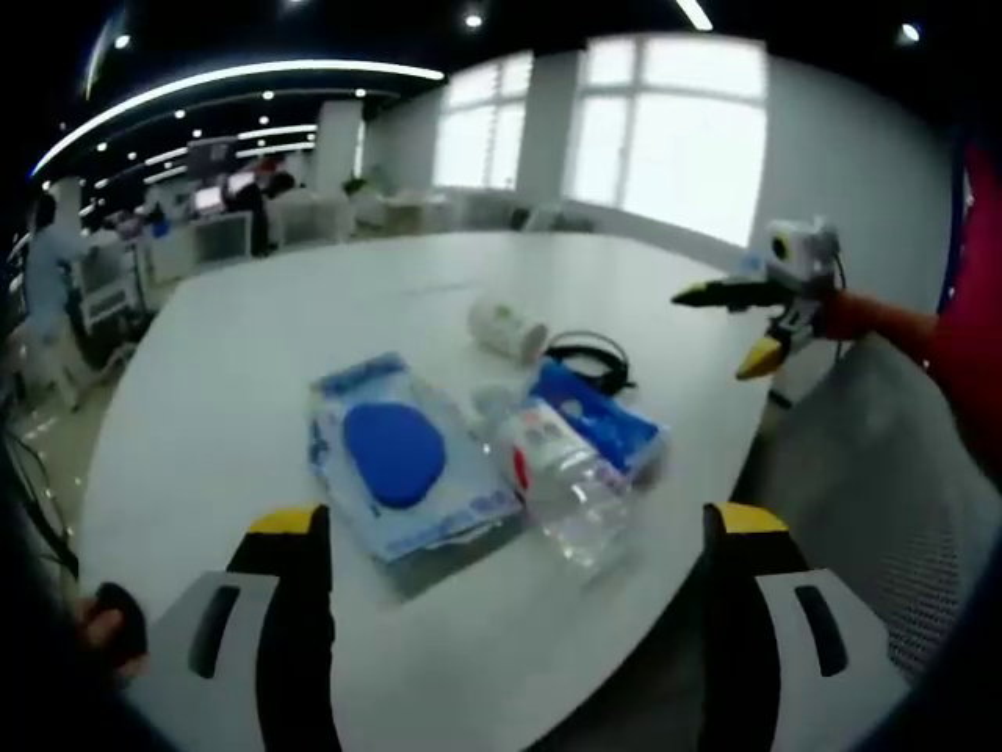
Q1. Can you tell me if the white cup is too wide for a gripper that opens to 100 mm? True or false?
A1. False.

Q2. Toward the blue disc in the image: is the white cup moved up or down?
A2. Down.

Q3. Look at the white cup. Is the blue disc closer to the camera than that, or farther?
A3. Closer.

